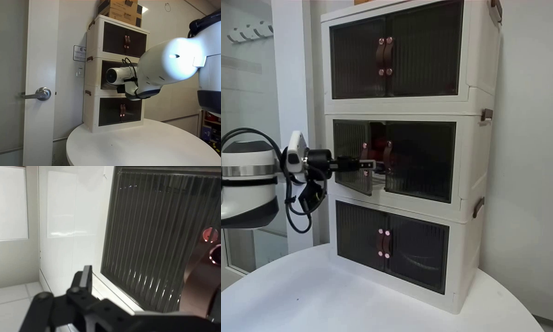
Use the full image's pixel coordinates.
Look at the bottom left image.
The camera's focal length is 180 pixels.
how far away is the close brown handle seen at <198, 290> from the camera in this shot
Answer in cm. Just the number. 14.6
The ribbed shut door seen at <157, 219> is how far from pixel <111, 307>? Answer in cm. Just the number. 18.5
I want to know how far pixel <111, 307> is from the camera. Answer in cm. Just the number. 9.1
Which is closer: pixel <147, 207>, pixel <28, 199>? pixel <147, 207>
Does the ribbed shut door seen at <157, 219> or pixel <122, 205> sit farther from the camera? pixel <122, 205>
